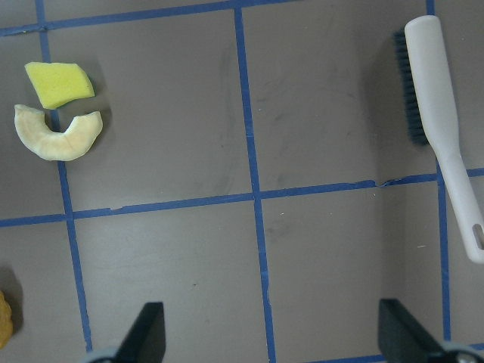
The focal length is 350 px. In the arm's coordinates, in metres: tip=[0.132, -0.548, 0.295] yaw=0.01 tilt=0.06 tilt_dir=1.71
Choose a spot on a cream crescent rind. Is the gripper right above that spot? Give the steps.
Cream crescent rind: at (57, 135)
Going straight down, the gripper lands at: (255, 218)
Gap right in the picture ≈ -0.240 m
Gap up in the picture ≈ 0.108 m
Picture right, in the arm's axes = (cos(yaw), sin(yaw)) = (cos(0.01), sin(0.01)) = (1.000, 0.010)
Picture up, in the arm's axes = (-sin(yaw), cos(yaw)) = (-0.010, 1.000)
Move = gap right * picture right + gap up * picture up = -0.240 * (1.000, 0.010) + 0.108 * (-0.010, 1.000) = (-0.241, 0.106) m
New position = tip + move = (0.132, -0.548) + (-0.241, 0.106) = (-0.109, -0.442) m
Distance to move = sqrt((-0.241)^2 + 0.106^2) = 0.263 m
Lined up (within 0.02 m)? 0.263 >= 0.02, so no
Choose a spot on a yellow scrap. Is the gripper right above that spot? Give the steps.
Yellow scrap: at (60, 84)
Going straight down, the gripper lands at: (255, 218)
Gap right in the picture ≈ -0.232 m
Gap up in the picture ≈ 0.168 m
Picture right, in the arm's axes = (cos(yaw), sin(yaw)) = (cos(0.01), sin(0.01)) = (1.000, 0.010)
Picture up, in the arm's axes = (-sin(yaw), cos(yaw)) = (-0.010, 1.000)
Move = gap right * picture right + gap up * picture up = -0.232 * (1.000, 0.010) + 0.168 * (-0.010, 1.000) = (-0.234, 0.166) m
New position = tip + move = (0.132, -0.548) + (-0.234, 0.166) = (-0.102, -0.382) m
Distance to move = sqrt((-0.234)^2 + 0.166^2) = 0.287 m
Lined up (within 0.02 m)? 0.287 >= 0.02, so no
